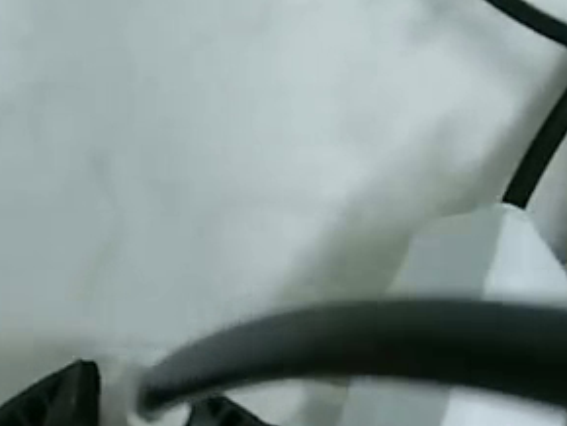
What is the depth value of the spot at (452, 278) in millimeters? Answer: about 135 mm
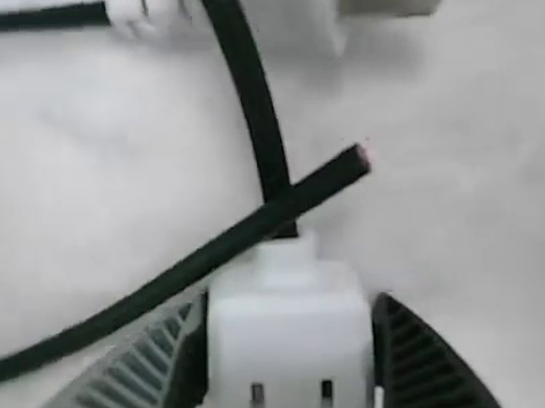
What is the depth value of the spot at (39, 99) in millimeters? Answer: about 118 mm
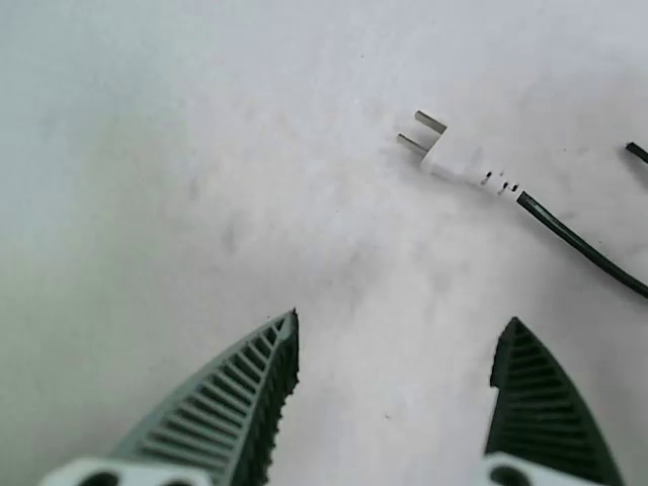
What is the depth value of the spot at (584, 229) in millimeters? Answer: about 163 mm
